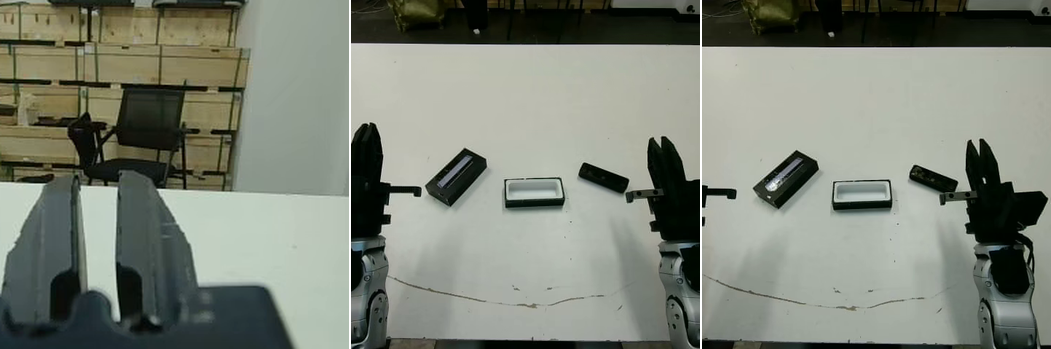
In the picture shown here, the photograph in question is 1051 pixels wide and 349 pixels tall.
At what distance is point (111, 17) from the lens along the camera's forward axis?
2.55 m

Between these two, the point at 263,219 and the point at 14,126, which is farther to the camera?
the point at 14,126

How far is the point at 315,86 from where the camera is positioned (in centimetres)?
229.7

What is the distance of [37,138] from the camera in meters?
2.45

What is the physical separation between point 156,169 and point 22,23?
1.33 m

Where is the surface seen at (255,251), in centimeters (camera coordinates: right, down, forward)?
(8.8, 8.5, 46.6)

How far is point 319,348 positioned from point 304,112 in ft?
7.07

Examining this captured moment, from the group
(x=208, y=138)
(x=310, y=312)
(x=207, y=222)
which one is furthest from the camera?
(x=208, y=138)

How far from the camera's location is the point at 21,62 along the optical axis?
2579 mm

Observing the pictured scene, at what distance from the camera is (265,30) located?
7.468ft

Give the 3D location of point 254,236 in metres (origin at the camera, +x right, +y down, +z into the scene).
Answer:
(0.095, 0.076, 0.516)

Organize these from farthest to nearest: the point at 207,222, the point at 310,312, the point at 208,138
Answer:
the point at 208,138
the point at 207,222
the point at 310,312

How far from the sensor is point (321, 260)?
46.1 centimetres

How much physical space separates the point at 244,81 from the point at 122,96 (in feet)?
2.38

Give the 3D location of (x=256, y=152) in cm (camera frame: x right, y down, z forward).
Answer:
(44.9, -11.9, 239.7)

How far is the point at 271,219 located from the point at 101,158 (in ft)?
5.93

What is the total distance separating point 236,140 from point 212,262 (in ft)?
7.31

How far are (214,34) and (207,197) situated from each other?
6.810ft

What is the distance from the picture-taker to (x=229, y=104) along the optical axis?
8.497ft

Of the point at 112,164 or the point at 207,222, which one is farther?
the point at 112,164

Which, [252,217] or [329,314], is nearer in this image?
[329,314]

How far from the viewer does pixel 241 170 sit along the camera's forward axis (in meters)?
2.41

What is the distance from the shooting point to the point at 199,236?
0.50m
